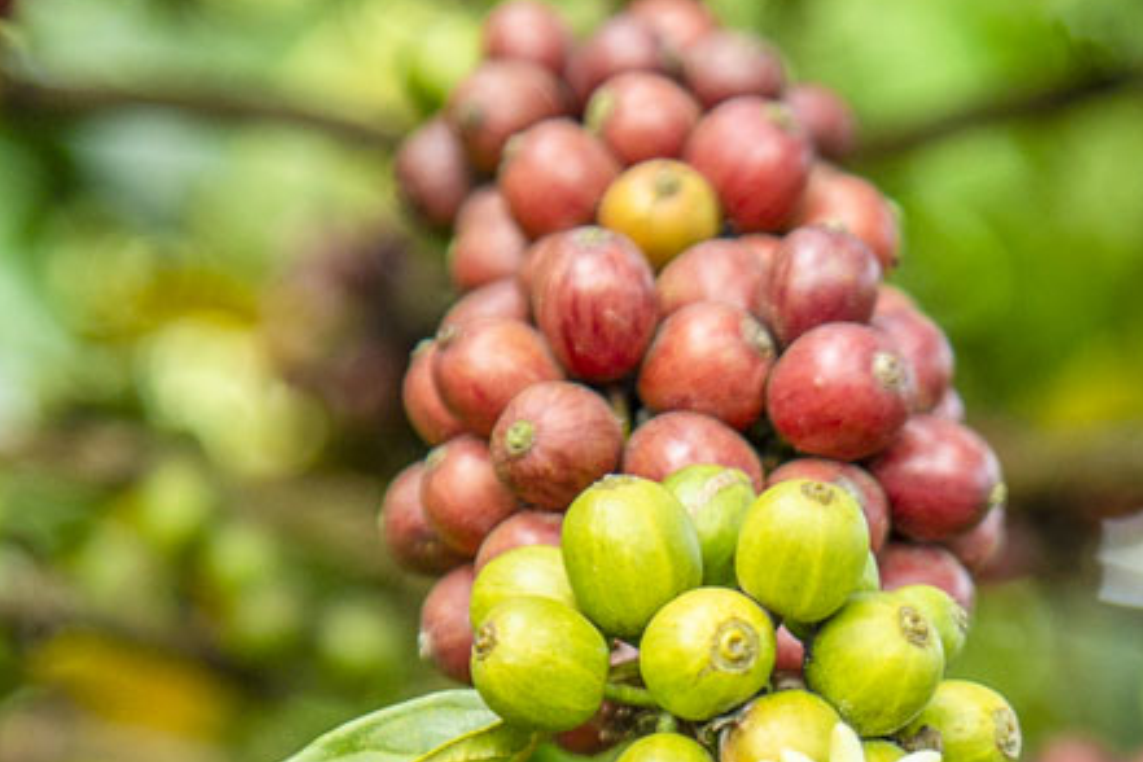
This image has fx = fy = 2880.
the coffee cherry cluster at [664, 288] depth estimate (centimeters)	26.1
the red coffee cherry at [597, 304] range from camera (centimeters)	25.1
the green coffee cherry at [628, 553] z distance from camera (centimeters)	22.9
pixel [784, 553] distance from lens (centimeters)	22.9
